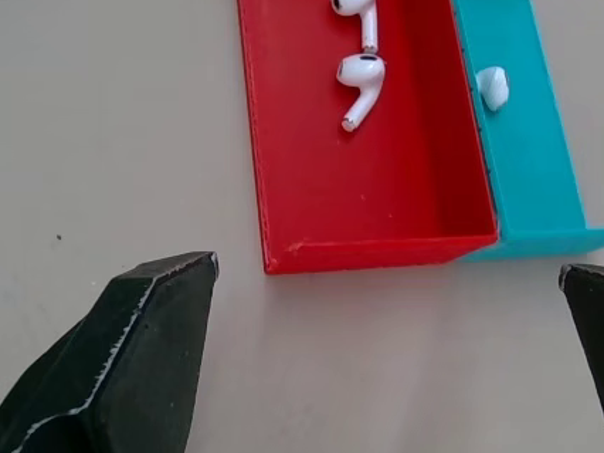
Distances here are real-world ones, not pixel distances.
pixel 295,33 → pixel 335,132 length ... 1.7 inches.
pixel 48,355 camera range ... 2.6 inches.
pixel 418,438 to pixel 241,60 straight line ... 5.9 inches.
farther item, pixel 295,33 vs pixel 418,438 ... Pixel 295,33.
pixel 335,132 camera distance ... 8.3 inches.
